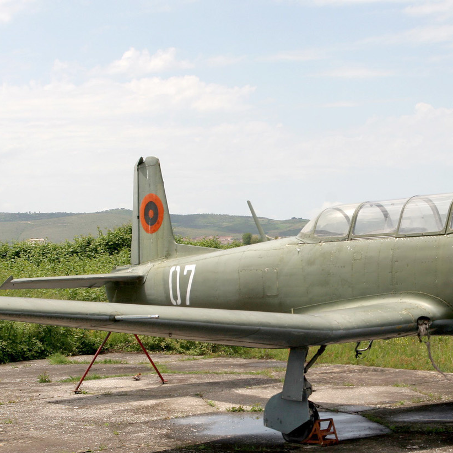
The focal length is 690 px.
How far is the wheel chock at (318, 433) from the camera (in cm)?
719.9
